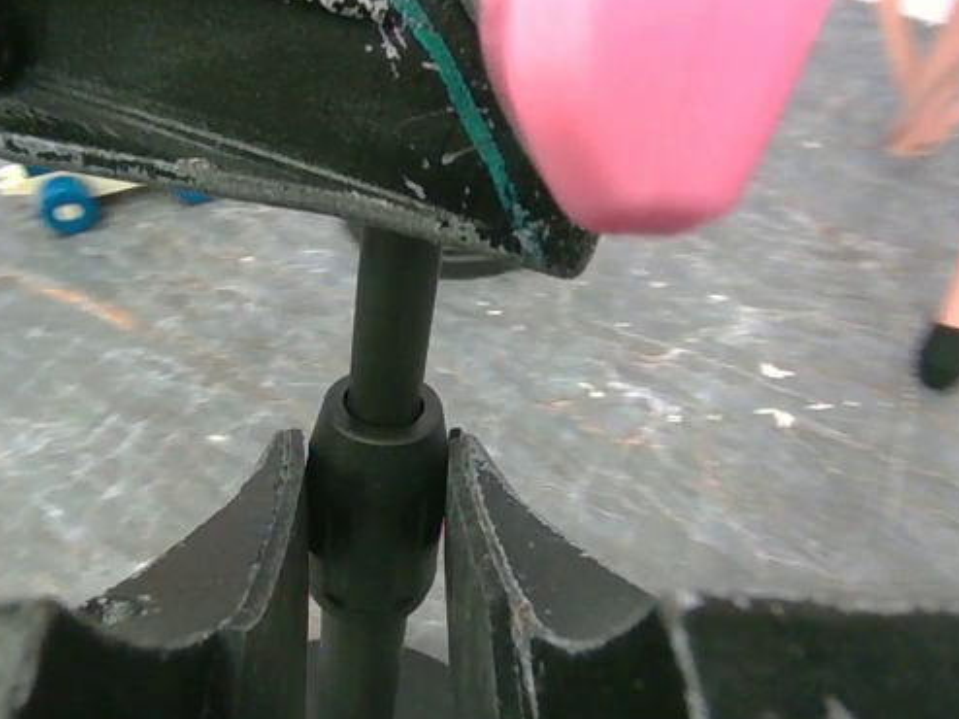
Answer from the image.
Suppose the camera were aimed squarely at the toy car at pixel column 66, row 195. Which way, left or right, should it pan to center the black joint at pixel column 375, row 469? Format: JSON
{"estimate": "right"}

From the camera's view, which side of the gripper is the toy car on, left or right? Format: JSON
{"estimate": "left"}

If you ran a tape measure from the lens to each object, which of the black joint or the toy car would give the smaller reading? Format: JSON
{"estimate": "the black joint"}

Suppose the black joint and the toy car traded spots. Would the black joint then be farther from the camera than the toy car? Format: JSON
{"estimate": "yes"}

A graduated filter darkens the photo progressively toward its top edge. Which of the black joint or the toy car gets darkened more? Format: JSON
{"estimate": "the toy car"}

